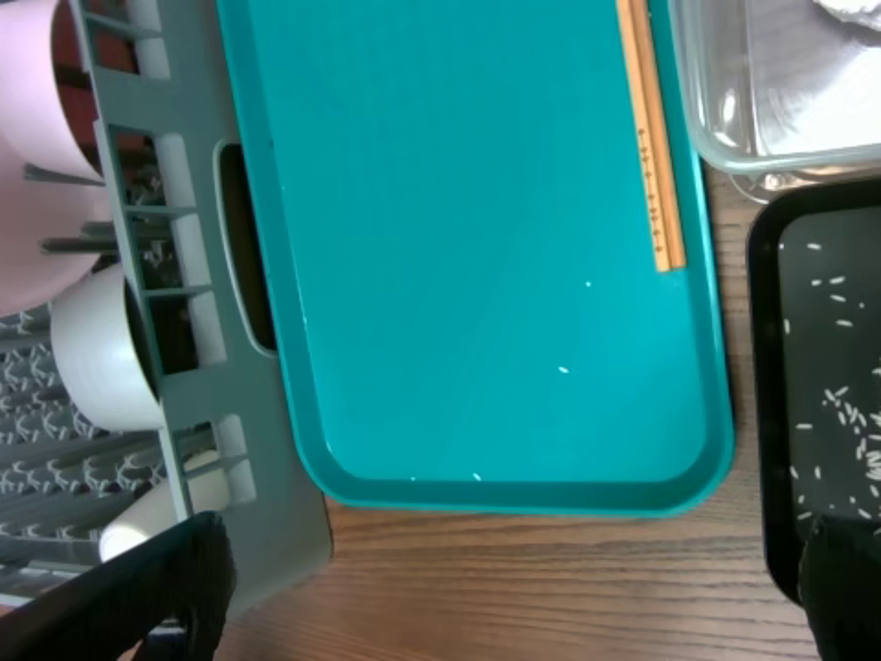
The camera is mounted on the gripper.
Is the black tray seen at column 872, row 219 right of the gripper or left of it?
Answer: right
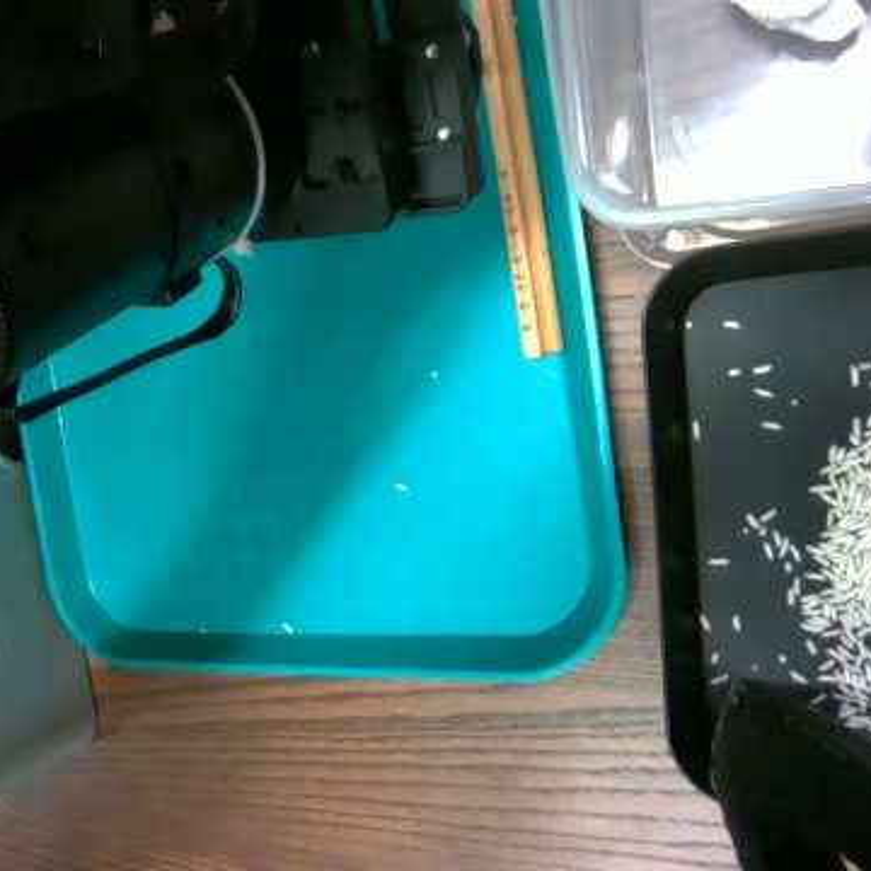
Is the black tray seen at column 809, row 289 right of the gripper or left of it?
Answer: right
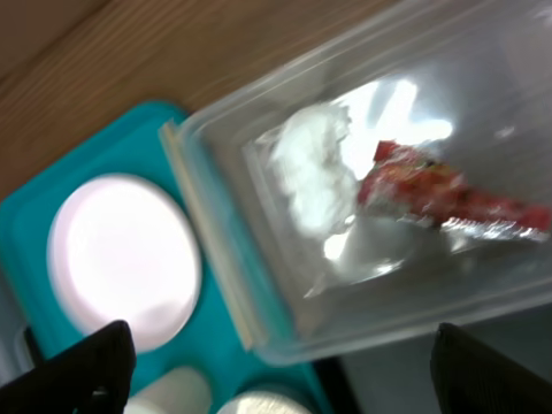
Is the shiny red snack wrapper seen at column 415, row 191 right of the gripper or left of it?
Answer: right
